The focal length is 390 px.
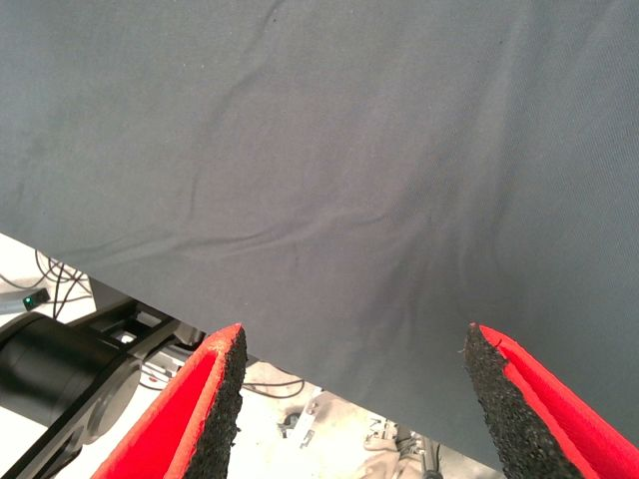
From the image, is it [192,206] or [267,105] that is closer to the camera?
[267,105]

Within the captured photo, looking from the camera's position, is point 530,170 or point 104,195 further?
point 104,195

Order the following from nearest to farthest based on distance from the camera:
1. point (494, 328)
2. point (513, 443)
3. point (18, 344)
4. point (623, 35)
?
point (513, 443) < point (623, 35) < point (494, 328) < point (18, 344)

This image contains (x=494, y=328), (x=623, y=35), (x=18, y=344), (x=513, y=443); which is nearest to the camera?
(x=513, y=443)

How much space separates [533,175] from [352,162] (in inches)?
4.27

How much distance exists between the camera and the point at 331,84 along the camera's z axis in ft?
0.737

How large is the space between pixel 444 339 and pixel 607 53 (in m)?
0.194

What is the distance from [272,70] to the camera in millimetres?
226

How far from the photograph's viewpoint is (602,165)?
0.731 feet

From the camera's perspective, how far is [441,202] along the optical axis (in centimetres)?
23.9

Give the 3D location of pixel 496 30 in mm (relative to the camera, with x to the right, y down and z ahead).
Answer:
(95, -118, 207)

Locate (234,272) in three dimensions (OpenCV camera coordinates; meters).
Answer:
(-0.062, 0.018, 0.272)

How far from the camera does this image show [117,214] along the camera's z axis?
0.267 metres

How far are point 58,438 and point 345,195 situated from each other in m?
0.440

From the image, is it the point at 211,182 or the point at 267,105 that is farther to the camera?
the point at 211,182

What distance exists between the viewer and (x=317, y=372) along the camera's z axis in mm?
291

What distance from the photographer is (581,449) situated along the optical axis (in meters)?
0.065

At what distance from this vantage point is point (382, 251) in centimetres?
25.4

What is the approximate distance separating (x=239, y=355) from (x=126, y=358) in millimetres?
543

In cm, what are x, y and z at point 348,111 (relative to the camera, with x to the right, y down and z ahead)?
(1.6, -8.1, 22.8)

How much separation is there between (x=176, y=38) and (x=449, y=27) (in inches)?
6.19

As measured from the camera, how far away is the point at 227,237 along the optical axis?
0.264 metres

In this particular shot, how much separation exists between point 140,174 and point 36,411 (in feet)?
1.414
